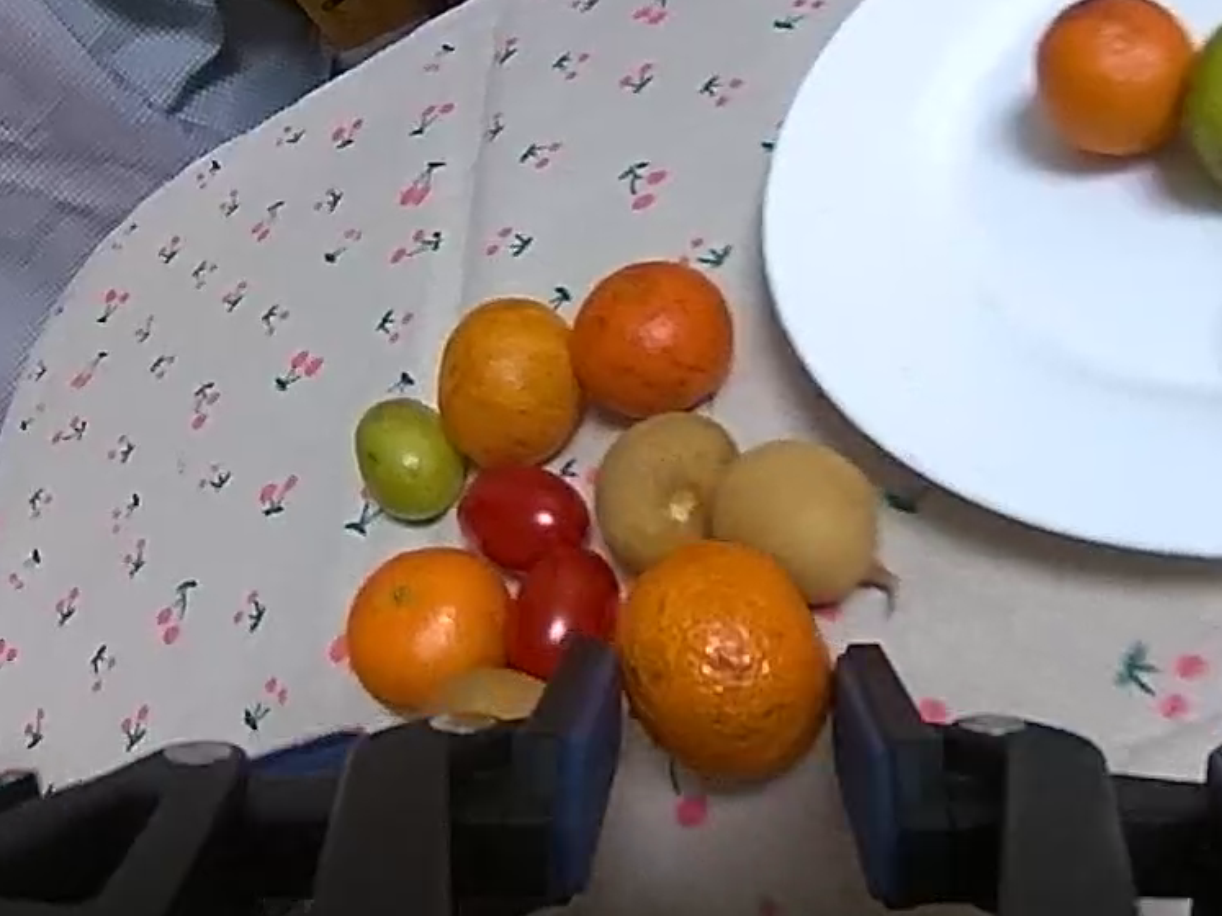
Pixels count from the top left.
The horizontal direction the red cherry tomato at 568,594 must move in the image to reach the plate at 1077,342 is right.
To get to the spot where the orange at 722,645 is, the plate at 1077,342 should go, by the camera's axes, 6 centimetres to the left, 4 centimetres down and 6 centimetres back.
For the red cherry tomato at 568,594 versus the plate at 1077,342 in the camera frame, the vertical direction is down.
